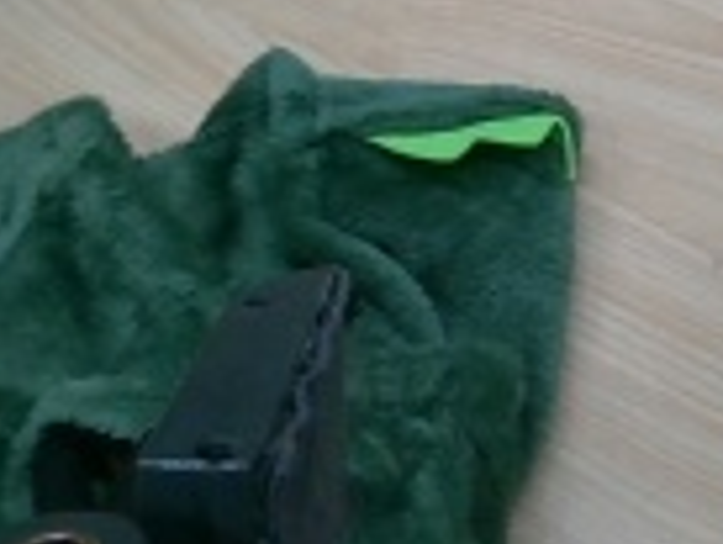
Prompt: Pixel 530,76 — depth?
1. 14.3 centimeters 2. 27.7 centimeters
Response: 2.

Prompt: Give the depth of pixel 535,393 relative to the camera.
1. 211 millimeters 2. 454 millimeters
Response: 1.

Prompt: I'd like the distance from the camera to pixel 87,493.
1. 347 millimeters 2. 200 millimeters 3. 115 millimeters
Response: 2.

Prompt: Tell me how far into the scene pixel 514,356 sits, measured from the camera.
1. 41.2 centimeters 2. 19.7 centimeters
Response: 2.

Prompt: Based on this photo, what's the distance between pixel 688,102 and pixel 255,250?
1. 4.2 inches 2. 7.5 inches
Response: 1.

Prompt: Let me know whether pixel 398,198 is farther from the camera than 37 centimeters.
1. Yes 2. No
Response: 2.

